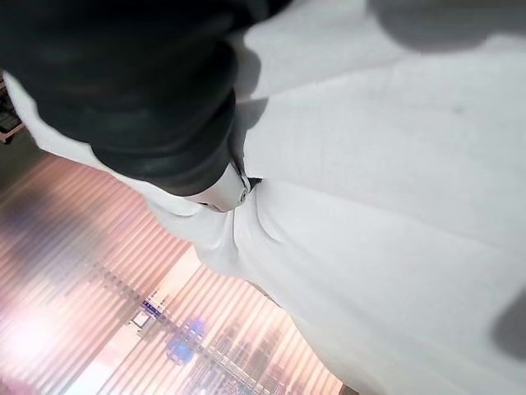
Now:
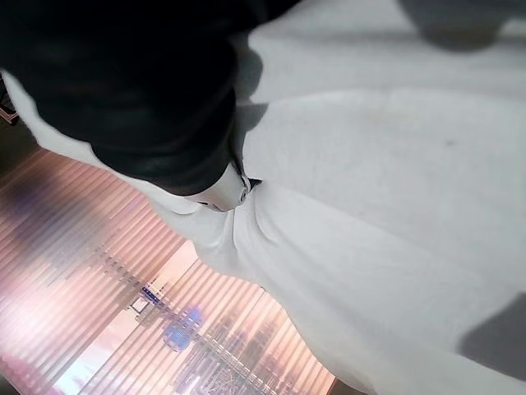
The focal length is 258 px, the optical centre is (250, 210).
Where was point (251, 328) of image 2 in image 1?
[256, 338]
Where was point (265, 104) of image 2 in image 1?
[265, 99]
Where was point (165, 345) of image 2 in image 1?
[168, 359]
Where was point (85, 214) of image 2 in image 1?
[83, 229]
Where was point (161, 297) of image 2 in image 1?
[162, 310]
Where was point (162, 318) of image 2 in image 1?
[164, 332]
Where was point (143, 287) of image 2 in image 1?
[144, 301]
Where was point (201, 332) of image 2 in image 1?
[205, 344]
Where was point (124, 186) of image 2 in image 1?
[122, 199]
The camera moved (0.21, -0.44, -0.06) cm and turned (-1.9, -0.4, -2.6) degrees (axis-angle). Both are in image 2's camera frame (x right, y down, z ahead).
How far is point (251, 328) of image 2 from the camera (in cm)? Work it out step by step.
In image 1: (256, 338)
Lens distortion: small
Without the rotation = (256, 338) rotated by (1.9, 0.4, 2.6) degrees = (252, 328)
Parallax in x = 252 - 251 = 1 px, too small to triangulate
Estimated depth ≈ 108.4 cm
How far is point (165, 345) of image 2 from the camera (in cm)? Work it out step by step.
In image 1: (168, 359)
Lens distortion: small
Without the rotation = (168, 359) rotated by (1.9, 0.4, 2.6) degrees = (165, 344)
Parallax in y = 344 - 345 = -1 px, too small to triangulate
Estimated depth ≈ 97.4 cm
